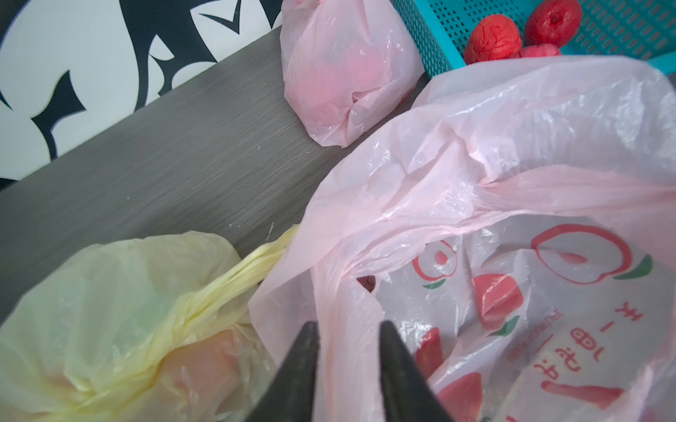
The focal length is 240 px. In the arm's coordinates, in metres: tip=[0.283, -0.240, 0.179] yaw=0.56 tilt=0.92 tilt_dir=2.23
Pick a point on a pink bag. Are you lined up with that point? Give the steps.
Pink bag: pixel (475, 146)
Where the gripper would land if lowered straight down: (361, 330)
Offset right in the picture ≈ 0.079 m
Offset up in the picture ≈ 0.096 m
Picture right, in the arm's axes = (cos(yaw), sin(yaw)) = (cos(0.56), sin(0.56)) = (0.847, 0.531)
Picture up, in the arm's axes = (-sin(yaw), cos(yaw)) = (-0.531, 0.847)
Move = offset right × picture right + offset up × picture up = 0.079 × (0.847, 0.531) + 0.096 × (-0.531, 0.847) = (0.016, 0.123) m
Target = tip + move = (0.283, -0.240) + (0.016, 0.123) = (0.299, -0.117) m
Length of the move = √(0.016² + 0.123²) = 0.124 m
Lined up (within 0.02 m)? 0.124 ≥ 0.02, so no
